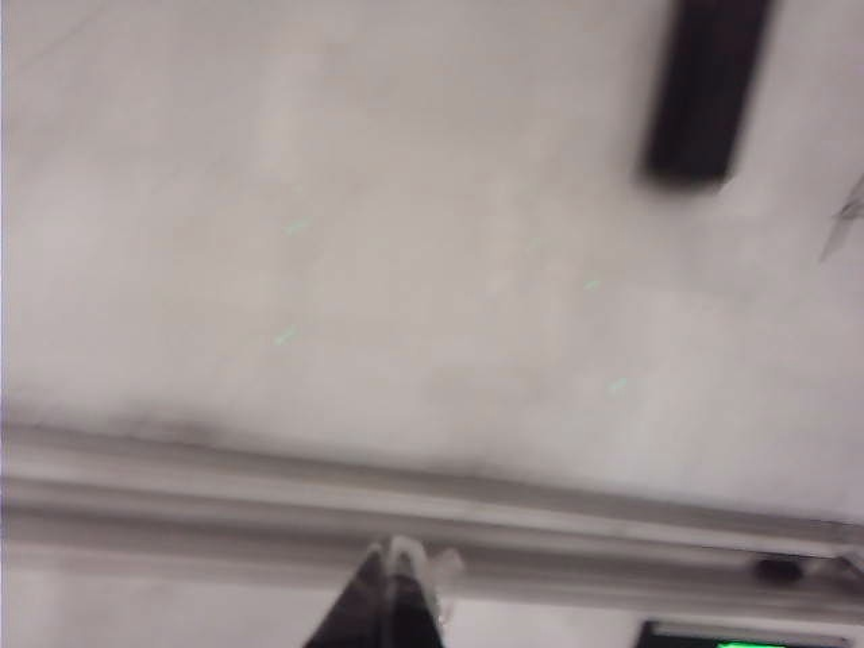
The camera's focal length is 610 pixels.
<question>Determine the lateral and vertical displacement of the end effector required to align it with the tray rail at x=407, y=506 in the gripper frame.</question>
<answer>left 2.0 cm, down 25.1 cm</answer>
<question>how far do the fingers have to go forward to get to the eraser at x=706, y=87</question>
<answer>33.5 cm</answer>
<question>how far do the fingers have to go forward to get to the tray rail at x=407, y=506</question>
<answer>26.1 cm</answer>
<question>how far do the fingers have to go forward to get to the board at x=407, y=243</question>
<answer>28.6 cm</answer>
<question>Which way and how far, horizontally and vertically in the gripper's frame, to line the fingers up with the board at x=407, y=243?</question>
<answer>left 1.6 cm, down 5.8 cm</answer>
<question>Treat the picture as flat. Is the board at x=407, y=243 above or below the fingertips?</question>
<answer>above</answer>
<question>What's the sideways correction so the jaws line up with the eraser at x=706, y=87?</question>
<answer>right 16.6 cm</answer>
